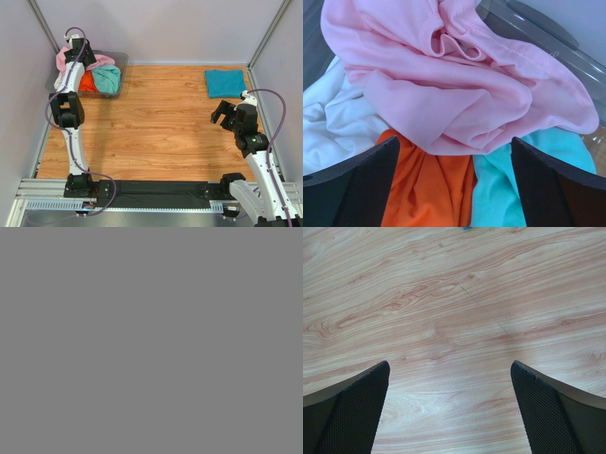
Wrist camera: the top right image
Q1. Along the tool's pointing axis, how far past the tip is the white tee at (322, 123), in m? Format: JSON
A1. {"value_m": 0.059}

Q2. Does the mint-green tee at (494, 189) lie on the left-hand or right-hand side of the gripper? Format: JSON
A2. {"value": "right"}

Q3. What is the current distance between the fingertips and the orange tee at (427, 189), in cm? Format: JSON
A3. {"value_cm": 6.2}

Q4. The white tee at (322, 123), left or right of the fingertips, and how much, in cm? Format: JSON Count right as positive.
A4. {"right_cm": -15.2}

